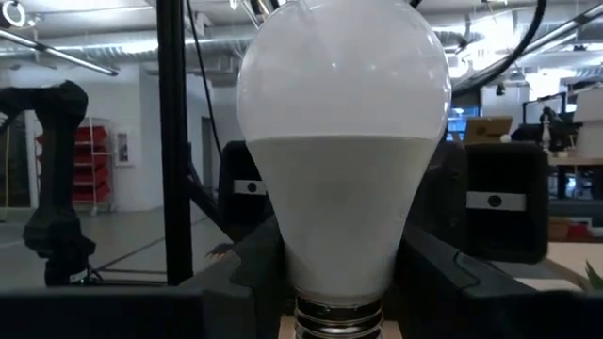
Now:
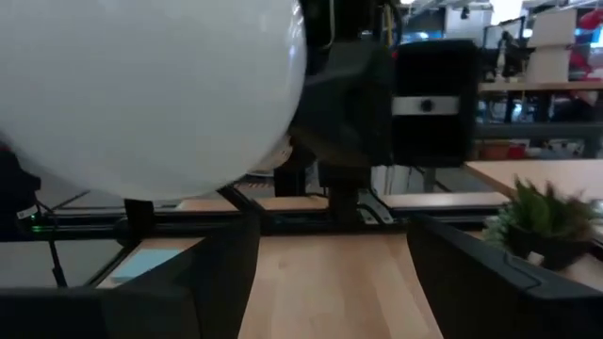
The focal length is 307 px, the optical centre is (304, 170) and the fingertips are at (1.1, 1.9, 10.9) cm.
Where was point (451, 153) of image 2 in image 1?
[525, 249]
